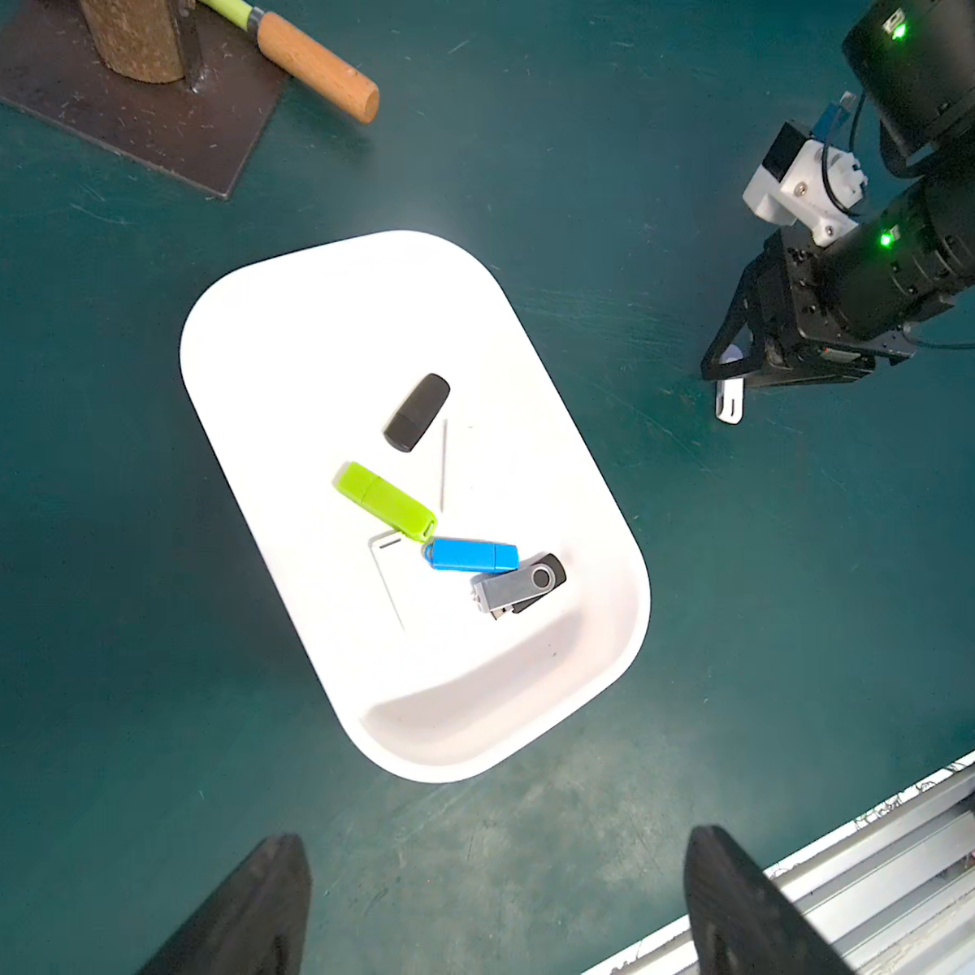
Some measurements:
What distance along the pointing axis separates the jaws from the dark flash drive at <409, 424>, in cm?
23.5
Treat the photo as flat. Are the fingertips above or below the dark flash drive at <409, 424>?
below
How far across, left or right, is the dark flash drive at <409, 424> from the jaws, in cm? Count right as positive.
-5.3
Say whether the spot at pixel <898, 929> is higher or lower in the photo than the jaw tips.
lower
